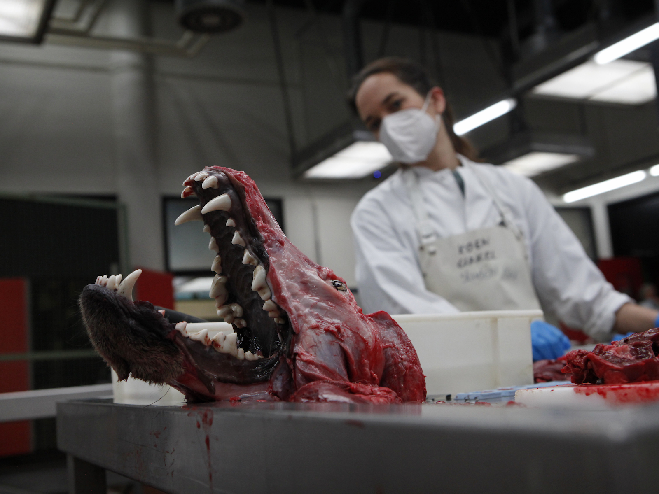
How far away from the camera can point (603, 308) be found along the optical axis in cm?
195

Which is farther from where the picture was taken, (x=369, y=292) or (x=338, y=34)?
(x=338, y=34)

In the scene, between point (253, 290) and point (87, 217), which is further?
point (87, 217)

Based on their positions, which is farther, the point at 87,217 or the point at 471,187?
the point at 87,217

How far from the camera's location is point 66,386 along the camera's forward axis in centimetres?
443

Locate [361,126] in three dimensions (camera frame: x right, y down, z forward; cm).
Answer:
(29, -110, 539)

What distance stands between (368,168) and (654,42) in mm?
4295

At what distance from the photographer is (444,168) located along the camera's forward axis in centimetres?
224

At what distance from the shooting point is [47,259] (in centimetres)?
458

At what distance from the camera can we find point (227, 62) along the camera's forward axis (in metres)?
7.99

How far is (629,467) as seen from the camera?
271mm

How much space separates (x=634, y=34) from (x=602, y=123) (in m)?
6.56

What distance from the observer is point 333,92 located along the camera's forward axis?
836 centimetres

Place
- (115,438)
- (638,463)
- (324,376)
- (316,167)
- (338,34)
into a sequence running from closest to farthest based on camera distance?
1. (638,463)
2. (324,376)
3. (115,438)
4. (316,167)
5. (338,34)

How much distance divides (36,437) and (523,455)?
544 centimetres

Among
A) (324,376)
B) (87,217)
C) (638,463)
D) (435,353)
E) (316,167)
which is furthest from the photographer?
(316,167)

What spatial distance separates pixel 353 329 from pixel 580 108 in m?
8.33

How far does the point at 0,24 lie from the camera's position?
11.0 feet

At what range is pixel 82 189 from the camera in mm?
7082

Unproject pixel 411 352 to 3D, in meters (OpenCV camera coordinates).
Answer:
(0.10, 0.13, 0.72)

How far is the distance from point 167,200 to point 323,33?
9.57ft

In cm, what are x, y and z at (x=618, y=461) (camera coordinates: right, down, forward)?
(13, 10, 27)

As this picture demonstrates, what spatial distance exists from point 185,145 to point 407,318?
280 inches
